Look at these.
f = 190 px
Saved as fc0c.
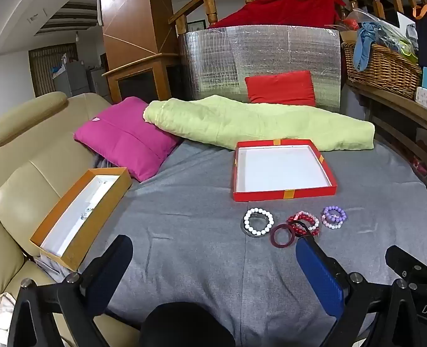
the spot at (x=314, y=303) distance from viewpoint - 9.3 in.
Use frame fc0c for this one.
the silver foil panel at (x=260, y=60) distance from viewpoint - 39.8 in.
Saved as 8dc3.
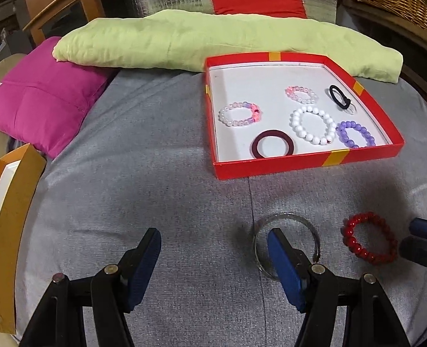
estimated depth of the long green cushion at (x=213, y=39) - 11.9 in.
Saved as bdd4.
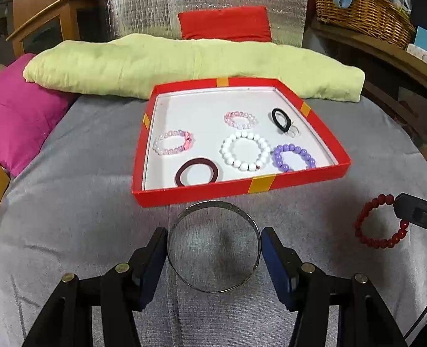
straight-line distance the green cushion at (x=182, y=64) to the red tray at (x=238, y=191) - 11.4 in.
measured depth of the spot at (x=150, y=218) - 7.4 in.
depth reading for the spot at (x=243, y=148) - 10.0 in.
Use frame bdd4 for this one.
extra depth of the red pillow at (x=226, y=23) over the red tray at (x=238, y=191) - 18.1 in.
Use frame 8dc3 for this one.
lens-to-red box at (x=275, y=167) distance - 7.5 in.
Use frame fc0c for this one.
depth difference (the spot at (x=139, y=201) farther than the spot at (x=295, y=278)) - 9.6 in.
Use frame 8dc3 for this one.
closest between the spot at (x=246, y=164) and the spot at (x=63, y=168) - The spot at (x=246, y=164).
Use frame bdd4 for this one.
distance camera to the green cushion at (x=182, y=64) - 13.3 in.
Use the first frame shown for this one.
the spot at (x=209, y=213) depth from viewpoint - 17.3 in.
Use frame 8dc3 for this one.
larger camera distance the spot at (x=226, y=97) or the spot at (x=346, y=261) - The spot at (x=226, y=97).
